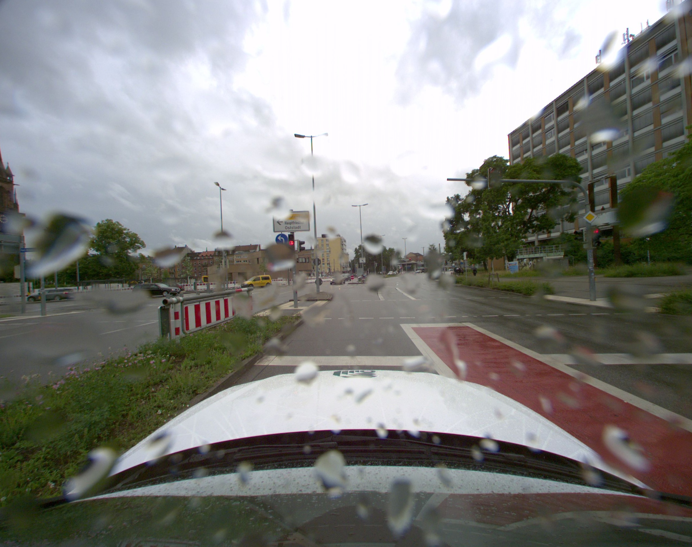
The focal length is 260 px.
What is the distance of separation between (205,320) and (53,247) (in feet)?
314

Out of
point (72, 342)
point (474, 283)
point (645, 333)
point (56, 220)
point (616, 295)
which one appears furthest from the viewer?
point (56, 220)

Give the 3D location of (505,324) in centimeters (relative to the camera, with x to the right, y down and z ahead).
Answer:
(442, 146, 738)

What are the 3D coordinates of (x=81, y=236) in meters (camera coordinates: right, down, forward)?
(-79.56, -10.20, 76.37)

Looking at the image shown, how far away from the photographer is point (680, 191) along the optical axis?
34.7 ft

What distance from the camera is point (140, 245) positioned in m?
77.9

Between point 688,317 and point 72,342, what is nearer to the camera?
point 72,342

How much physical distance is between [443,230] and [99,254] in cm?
8963

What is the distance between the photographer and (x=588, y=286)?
1613 centimetres

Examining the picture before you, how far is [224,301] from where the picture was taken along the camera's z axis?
683 centimetres

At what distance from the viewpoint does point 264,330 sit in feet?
18.3

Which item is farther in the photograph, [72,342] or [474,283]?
[474,283]

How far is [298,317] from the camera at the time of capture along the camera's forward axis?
8726mm

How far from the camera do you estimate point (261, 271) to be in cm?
5753

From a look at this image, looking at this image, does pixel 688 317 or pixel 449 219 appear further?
pixel 449 219

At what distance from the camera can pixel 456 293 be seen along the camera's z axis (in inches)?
695

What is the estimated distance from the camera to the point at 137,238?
76579 mm

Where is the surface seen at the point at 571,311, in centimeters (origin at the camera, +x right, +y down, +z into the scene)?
(786, 139, 921)

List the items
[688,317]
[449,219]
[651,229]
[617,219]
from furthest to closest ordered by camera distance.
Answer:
[449,219], [617,219], [651,229], [688,317]

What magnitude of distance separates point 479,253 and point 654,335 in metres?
16.2

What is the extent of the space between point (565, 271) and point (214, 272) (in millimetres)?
57432

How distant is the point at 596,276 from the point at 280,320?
28676 millimetres

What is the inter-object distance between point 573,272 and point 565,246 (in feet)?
43.8
